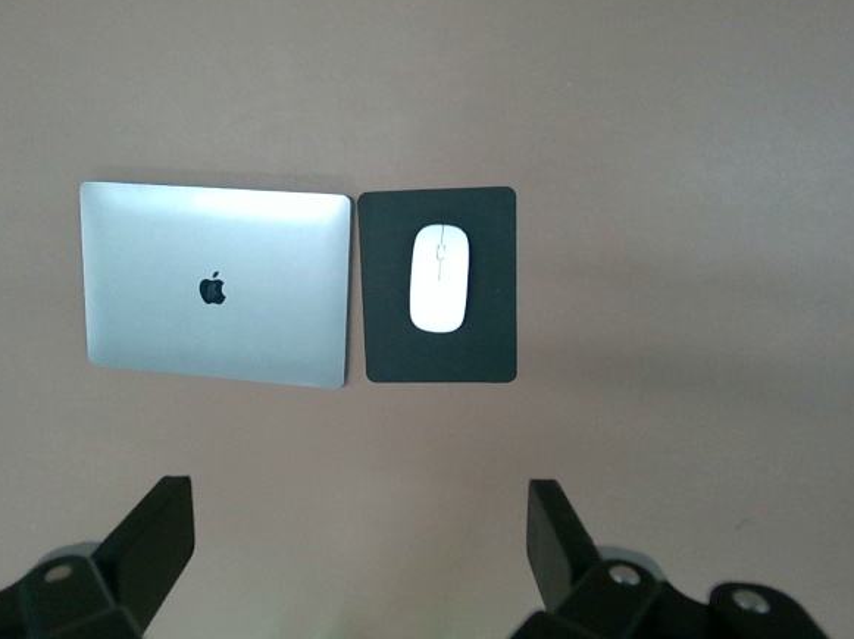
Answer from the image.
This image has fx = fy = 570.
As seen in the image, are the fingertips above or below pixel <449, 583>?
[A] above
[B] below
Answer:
[A] above
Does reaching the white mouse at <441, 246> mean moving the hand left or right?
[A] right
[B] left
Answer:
[A] right
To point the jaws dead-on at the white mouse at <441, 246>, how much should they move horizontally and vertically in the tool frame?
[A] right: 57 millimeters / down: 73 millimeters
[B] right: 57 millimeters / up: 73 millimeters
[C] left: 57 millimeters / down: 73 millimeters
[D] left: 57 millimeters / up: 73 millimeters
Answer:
[B] right: 57 millimeters / up: 73 millimeters
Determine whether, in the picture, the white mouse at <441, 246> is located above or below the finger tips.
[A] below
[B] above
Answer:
[B] above
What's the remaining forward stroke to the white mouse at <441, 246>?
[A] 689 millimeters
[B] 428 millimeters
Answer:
[B] 428 millimeters
